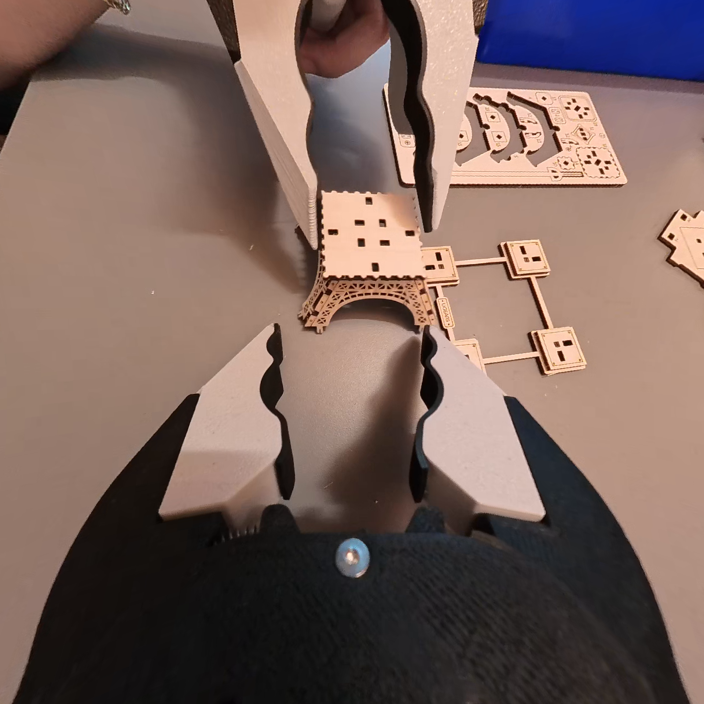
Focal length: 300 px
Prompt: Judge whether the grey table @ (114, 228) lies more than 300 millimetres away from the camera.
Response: No.

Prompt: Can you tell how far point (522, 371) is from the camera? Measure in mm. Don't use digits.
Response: One hundred sixty-two millimetres.

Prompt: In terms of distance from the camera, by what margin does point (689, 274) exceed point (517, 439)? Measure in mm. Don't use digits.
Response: One hundred eighteen millimetres.

